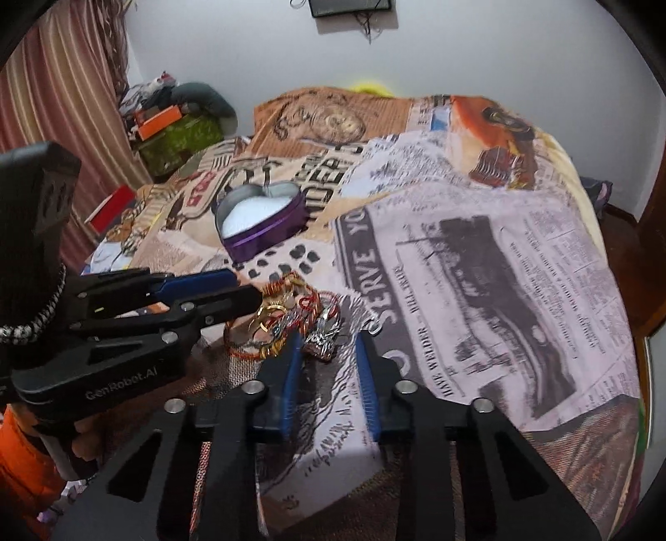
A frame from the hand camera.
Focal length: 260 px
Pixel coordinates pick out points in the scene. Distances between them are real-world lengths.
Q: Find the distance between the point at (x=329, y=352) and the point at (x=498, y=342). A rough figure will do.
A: 10 centimetres
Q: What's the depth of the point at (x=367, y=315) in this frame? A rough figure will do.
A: 14 centimetres
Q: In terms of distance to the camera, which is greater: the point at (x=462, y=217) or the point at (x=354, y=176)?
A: the point at (x=354, y=176)
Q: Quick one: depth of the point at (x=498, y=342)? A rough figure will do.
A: 12 centimetres
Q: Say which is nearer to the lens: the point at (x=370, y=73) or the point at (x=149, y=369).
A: the point at (x=149, y=369)
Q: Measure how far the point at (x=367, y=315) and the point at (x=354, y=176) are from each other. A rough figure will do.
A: 21 centimetres
